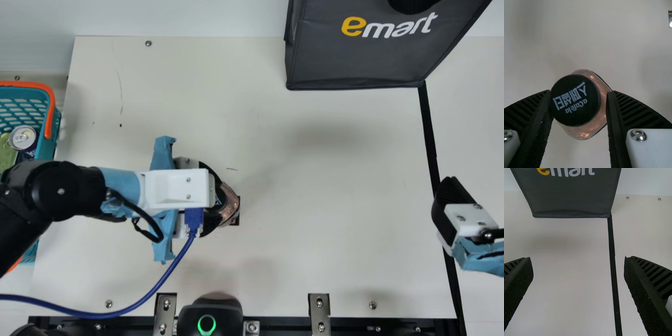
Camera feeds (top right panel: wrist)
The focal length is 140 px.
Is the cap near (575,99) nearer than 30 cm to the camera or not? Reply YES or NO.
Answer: YES.
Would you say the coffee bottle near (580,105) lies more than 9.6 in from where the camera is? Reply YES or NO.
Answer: NO.
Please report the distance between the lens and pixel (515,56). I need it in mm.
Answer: It's 302 mm away.
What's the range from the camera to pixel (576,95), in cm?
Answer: It's 10.4 cm away.
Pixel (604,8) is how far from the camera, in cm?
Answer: Looks like 29.5 cm.
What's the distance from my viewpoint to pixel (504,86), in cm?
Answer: 29.4 cm from the camera.
